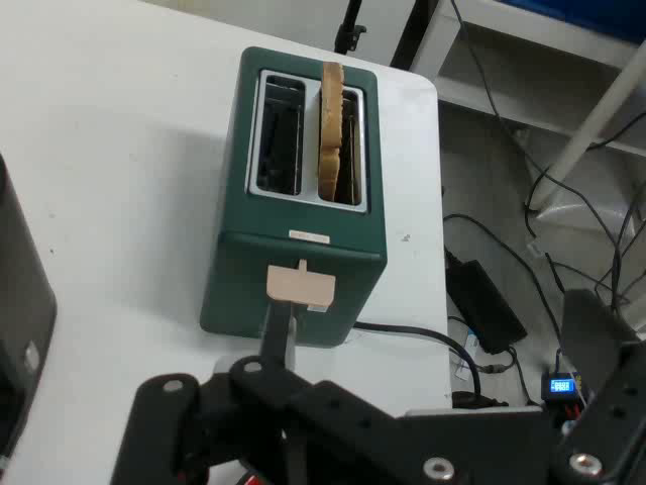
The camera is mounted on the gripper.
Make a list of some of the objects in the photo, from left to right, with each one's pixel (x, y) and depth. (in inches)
- dark grey appliance: [27, 301], 17.3 in
- green toaster: [271, 210], 17.6 in
- bread slice: [333, 76], 19.0 in
- black power adapter: [496, 326], 50.5 in

